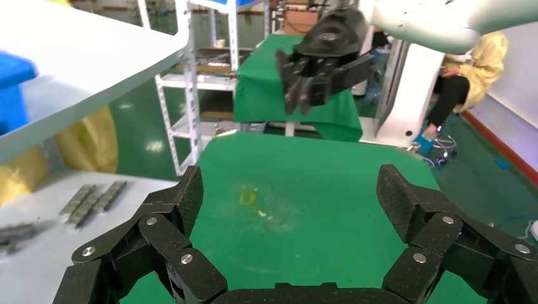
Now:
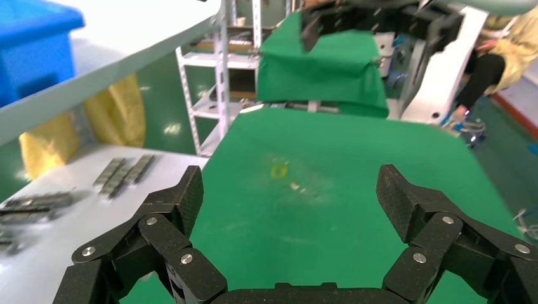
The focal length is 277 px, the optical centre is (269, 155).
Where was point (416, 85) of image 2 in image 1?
[389, 104]
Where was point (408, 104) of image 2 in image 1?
[382, 122]
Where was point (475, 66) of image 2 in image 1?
[442, 88]
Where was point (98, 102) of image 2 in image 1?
[68, 129]
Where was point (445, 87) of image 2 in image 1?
[416, 106]
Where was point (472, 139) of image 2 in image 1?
[445, 154]
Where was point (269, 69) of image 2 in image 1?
[246, 92]
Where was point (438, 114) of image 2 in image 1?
[410, 132]
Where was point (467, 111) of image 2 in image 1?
[438, 128]
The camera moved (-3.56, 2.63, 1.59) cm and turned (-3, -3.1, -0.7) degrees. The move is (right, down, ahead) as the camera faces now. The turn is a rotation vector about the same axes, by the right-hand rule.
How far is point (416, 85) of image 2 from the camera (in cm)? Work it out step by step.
Same point in image 1: (389, 104)
Lens distortion: small
Without the rotation = (389, 104) rotated by (3, 3.1, 0.7) degrees = (409, 89)
Disparity in x = 409 - 416 = -7 px, too small to triangulate
Estimated depth ~ 170.8 cm
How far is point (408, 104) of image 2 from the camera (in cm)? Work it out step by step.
Same point in image 1: (382, 122)
Lens distortion: small
Without the rotation = (382, 122) rotated by (3, 3.1, 0.7) degrees = (401, 108)
Disparity in x = 401 - 408 = -7 px, too small to triangulate
Estimated depth ~ 179.7 cm
